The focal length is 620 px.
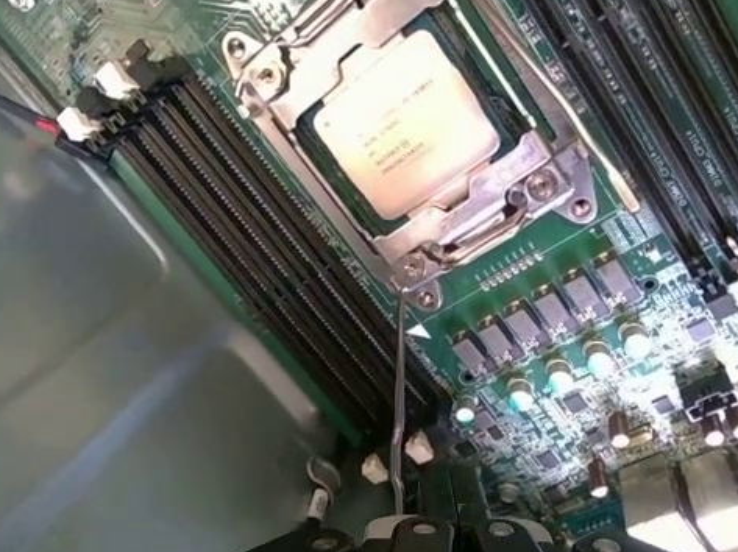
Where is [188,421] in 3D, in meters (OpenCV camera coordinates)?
(-0.056, 0.045, 0.189)

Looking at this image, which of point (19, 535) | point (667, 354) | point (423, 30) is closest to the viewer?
point (19, 535)

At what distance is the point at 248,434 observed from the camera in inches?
8.18

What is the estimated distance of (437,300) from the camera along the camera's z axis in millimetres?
202

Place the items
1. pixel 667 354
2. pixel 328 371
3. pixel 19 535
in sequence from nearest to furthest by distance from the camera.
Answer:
1. pixel 19 535
2. pixel 667 354
3. pixel 328 371

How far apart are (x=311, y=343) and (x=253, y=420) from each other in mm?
33

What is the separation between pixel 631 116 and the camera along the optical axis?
0.541 feet

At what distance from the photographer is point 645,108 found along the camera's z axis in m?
0.161

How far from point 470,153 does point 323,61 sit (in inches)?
1.90

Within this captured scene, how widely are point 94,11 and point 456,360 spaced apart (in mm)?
159

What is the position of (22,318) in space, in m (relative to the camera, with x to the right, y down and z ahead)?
(-0.090, 0.011, 0.163)

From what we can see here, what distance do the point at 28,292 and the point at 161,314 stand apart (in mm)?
42

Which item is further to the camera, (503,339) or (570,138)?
(503,339)

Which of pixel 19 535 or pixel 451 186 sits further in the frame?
pixel 451 186

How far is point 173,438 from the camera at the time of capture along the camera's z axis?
0.182m

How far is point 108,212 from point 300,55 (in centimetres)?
8.4

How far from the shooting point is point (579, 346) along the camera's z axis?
0.197 m

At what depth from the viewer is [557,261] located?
188mm

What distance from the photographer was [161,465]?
0.570 feet

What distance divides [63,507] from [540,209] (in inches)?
5.78

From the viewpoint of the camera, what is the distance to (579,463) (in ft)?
0.709

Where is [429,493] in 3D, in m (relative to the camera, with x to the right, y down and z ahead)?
(0.013, 0.047, 0.130)

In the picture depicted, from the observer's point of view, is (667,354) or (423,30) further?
(667,354)
